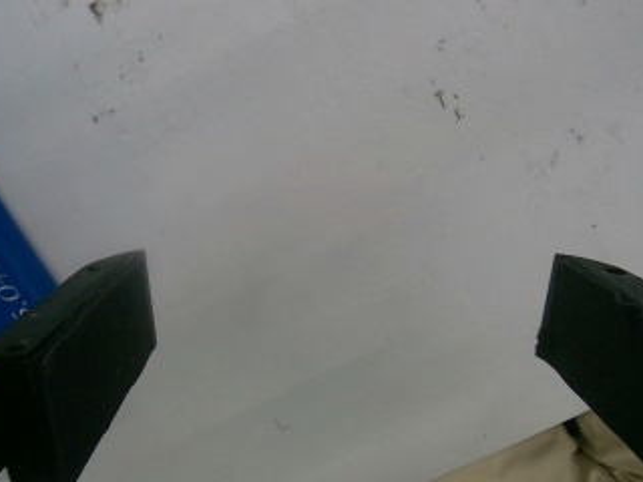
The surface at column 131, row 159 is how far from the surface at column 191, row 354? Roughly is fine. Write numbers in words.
ninety-one millimetres
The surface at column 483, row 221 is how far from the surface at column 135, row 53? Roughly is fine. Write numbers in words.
one hundred sixty-three millimetres
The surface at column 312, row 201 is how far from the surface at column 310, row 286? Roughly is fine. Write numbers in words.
thirty-eight millimetres
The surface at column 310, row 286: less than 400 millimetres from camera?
yes
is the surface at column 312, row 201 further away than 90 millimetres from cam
yes
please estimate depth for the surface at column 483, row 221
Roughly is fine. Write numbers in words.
one hundred ninety-two millimetres
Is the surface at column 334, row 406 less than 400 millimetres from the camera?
yes
